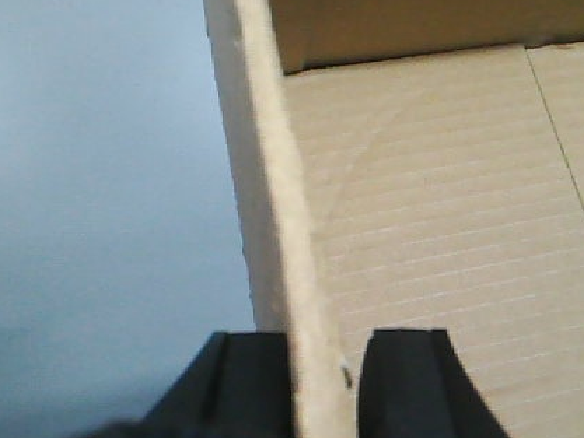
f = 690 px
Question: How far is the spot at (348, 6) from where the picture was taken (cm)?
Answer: 29.1 cm

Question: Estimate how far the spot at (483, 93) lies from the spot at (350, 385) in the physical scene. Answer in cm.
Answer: 26.6 cm

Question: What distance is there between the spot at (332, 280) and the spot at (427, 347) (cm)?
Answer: 21.7 cm

